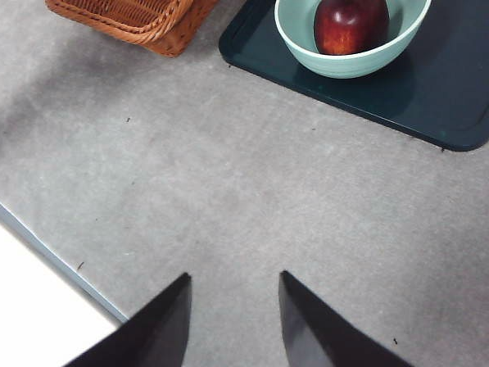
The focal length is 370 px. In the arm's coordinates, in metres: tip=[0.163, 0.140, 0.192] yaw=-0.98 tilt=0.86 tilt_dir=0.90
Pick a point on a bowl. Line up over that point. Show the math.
Bowl: pixel (293, 14)
Going straight down, the gripper lands at: (311, 331)
Gap right in the picture ≈ 0.015 m (measured in the arm's xy plane; from this camera angle, the point appears left of the landing spot)
Gap up in the picture ≈ 0.262 m
Picture right, in the arm's axes = (cos(yaw), sin(yaw)) = (cos(-0.98), sin(-0.98)) = (0.557, -0.830)
Picture up, in the arm's axes = (-sin(yaw), cos(yaw)) = (0.830, 0.557)
Move = gap right · picture right + gap up · picture up = 0.015 · (0.557, -0.830) + 0.262 · (0.830, 0.557) = (0.226, 0.133) m
Goal = tip + move = (0.163, 0.140) + (0.226, 0.133) = (0.389, 0.273) m
Length of the move = √(0.226² + 0.133²) = 0.262 m
Lined up to begin with (within 0.02 m)? 0.262 ≥ 0.02, so no
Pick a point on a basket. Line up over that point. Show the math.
Basket: pixel (162, 26)
Going straight down, the gripper lands at: (311, 331)
Gap right in the picture ≈ -0.103 m
Gap up in the picture ≈ 0.263 m
Picture right, in the arm's axes = (cos(yaw), sin(yaw)) = (cos(-0.98), sin(-0.98)) = (0.557, -0.830)
Picture up, in the arm's axes = (-sin(yaw), cos(yaw)) = (0.830, 0.557)
Move = gap right · picture right + gap up · picture up = -0.103 · (0.557, -0.830) + 0.263 · (0.830, 0.557) = (0.161, 0.232) m
Goal = tip + move = (0.163, 0.140) + (0.161, 0.232) = (0.324, 0.372) m
Length of the move = √(0.161² + 0.232²) = 0.282 m
Lined up to begin with (within 0.02 m)? 0.282 ≥ 0.02, so no
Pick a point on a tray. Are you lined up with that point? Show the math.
Tray: pixel (429, 94)
Going straight down, the gripper lands at: (311, 331)
Gap right in the picture ≈ 0.113 m
Gap up in the picture ≈ 0.182 m
Picture right, in the arm's axes = (cos(yaw), sin(yaw)) = (cos(-0.98), sin(-0.98)) = (0.557, -0.830)
Picture up, in the arm's axes = (-sin(yaw), cos(yaw)) = (0.830, 0.557)
Move = gap right · picture right + gap up · picture up = 0.113 · (0.557, -0.830) + 0.182 · (0.830, 0.557) = (0.214, 0.008) m
Goal = tip + move = (0.163, 0.140) + (0.214, 0.008) = (0.377, 0.148) m
Length of the move = √(0.214² + 0.008²) = 0.214 m
Lined up (within 0.02 m)? 0.214 ≥ 0.02, so no
